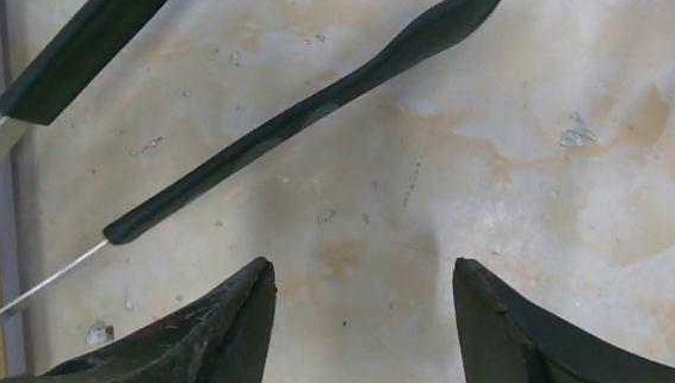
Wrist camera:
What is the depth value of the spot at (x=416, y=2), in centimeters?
roughly 16.6 centimeters
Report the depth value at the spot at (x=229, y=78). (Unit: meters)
roughly 0.170 meters
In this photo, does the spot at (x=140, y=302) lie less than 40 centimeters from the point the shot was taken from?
yes
